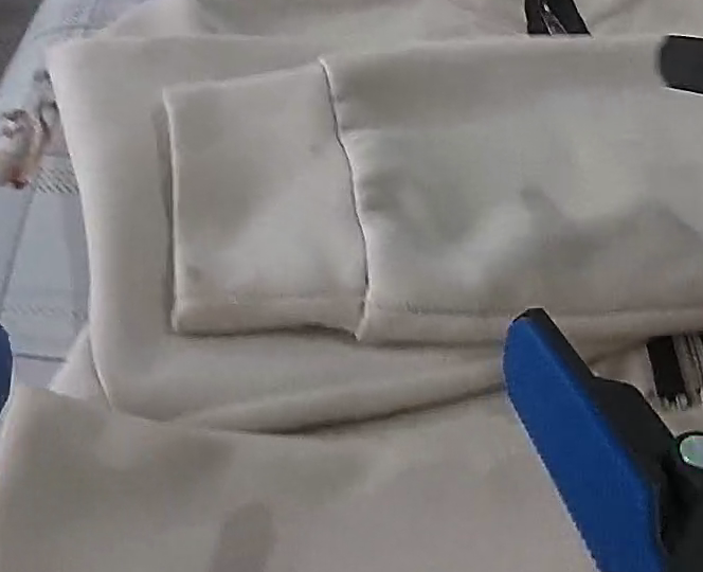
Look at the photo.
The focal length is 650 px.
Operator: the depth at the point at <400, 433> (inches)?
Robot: I'd say 7.7 inches.
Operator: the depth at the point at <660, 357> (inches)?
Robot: I'd say 8.7 inches.
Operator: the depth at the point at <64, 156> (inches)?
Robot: I'd say 10.1 inches.
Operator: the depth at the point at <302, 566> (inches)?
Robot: I'd say 6.8 inches.
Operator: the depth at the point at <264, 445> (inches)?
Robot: I'd say 7.4 inches.
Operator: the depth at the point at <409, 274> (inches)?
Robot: I'd say 8.3 inches.
